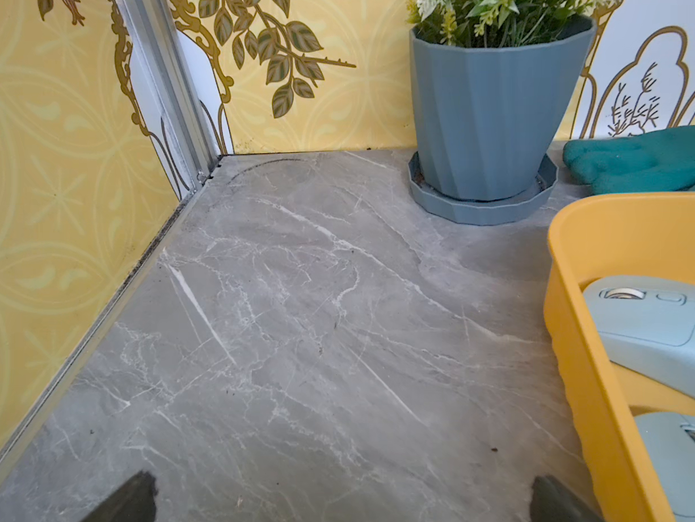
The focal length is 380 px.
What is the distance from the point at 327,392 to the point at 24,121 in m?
0.306

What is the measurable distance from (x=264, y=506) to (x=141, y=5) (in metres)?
0.462

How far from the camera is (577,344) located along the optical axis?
17.9 cm

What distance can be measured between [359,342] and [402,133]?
12.16 inches

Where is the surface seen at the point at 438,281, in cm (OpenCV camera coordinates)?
(6.9, 1.5, 29.0)

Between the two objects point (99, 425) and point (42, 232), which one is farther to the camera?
point (42, 232)

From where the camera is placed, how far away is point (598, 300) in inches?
9.12

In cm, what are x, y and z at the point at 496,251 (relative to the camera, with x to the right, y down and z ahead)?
(11.9, -0.6, 30.8)

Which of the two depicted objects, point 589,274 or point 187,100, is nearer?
point 589,274

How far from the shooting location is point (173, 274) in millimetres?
326

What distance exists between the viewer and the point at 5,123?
0.923 feet

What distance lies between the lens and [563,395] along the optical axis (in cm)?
21.5

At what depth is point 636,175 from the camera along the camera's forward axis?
0.338m

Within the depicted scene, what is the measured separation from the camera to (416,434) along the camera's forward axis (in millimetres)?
205

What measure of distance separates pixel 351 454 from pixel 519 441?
0.089 meters

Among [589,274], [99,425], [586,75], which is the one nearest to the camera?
[99,425]

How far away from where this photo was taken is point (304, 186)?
41.4 centimetres

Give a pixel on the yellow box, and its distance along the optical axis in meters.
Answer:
[571, 317], 0.186 meters
